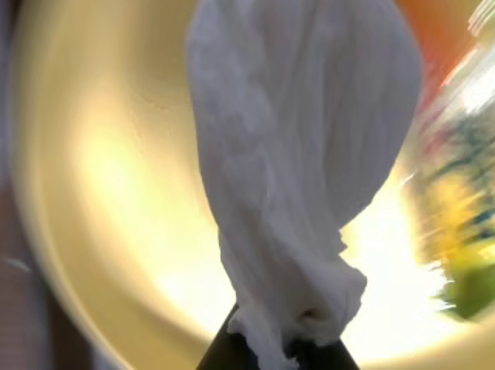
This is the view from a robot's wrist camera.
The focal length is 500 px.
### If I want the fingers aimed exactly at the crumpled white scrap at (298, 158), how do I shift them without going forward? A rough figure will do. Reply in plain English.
The offset is 6 millimeters to the right and 31 millimeters up.

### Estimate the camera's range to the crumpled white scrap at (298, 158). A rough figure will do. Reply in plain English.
Roughly 89 millimeters from the viewpoint.

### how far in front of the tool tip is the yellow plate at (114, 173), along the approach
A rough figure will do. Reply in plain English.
Approx. 57 millimeters.

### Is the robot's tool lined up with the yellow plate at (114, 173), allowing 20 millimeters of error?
No

